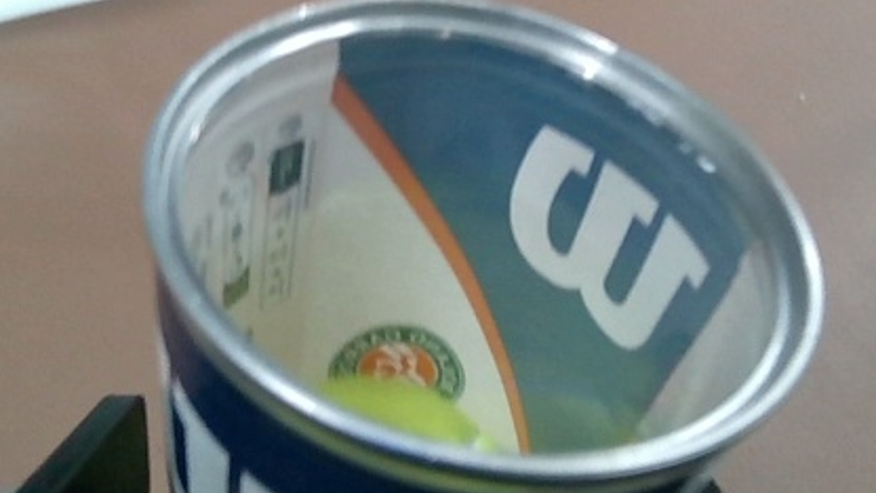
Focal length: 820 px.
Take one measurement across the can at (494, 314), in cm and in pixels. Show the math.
Actual span ≈ 9.0 cm
Edges: (158, 314), (822, 314)
Apparent span = 822 − 158 = 664 px
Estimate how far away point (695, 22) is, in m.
0.563
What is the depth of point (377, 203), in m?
0.163
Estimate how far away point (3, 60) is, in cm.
40.3
